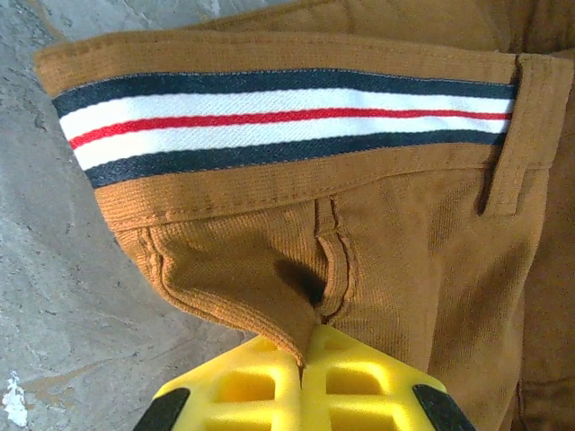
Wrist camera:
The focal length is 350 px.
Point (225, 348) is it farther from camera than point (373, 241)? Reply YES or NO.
YES

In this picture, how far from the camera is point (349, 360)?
Approximately 7.2 cm

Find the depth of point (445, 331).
Approximately 14.5 cm

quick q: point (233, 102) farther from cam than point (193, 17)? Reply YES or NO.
NO

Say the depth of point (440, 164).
Approximately 11.9 cm

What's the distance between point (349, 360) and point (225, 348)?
Approximately 7.0 cm

